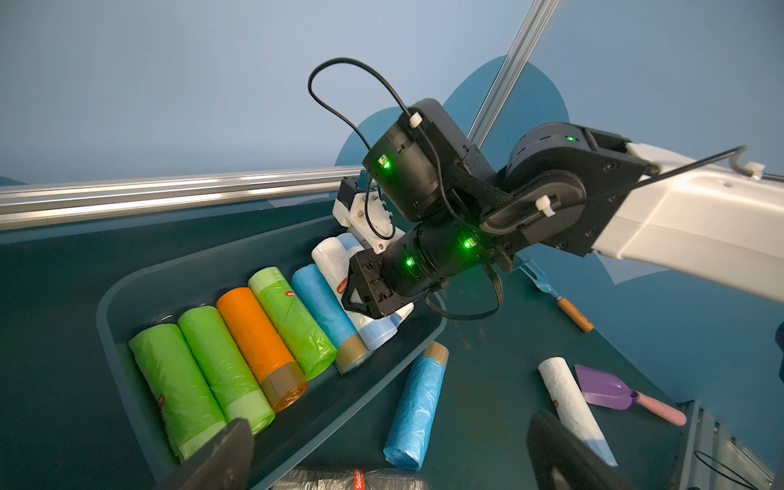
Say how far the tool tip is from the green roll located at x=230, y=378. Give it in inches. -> The gap is 9.7 in.
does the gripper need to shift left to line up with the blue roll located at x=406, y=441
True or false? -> false
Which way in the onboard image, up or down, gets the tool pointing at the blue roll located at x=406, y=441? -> The answer is down.
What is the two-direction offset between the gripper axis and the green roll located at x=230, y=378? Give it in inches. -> It's 6.2 in to the left and 5.2 in down.
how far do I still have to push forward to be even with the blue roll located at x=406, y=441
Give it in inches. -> 4.8 in along the approach axis.
